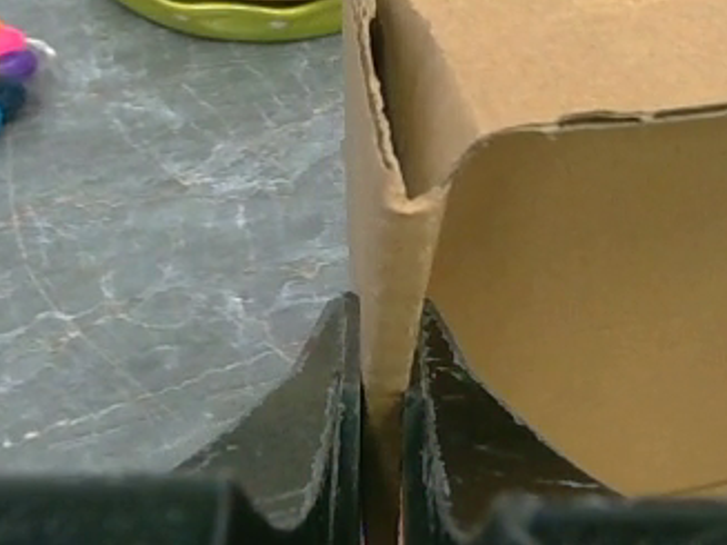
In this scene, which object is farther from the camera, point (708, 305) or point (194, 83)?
point (194, 83)

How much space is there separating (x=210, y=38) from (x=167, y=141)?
2.83 inches

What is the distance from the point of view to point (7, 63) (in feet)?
1.193

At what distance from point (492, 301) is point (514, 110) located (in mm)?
83

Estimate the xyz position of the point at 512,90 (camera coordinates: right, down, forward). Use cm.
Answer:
(1.5, -1.9, 8.8)

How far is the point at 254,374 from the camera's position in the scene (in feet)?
0.944

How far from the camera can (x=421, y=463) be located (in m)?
0.082

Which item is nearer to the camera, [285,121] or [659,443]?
[659,443]

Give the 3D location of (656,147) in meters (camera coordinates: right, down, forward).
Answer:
(0.050, -0.021, 0.146)

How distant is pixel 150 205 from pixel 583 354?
20.6 centimetres

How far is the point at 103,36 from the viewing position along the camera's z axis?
40.4 centimetres

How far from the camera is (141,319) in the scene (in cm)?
30.2

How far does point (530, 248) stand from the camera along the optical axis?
0.521 ft

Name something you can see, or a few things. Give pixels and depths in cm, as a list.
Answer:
- wall (719,145): 14.8 cm

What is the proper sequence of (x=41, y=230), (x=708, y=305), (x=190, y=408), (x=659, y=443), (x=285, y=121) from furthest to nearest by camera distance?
(x=285, y=121), (x=41, y=230), (x=190, y=408), (x=659, y=443), (x=708, y=305)

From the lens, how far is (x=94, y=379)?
0.940ft

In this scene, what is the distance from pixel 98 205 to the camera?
335 millimetres

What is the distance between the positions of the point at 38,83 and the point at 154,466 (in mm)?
198
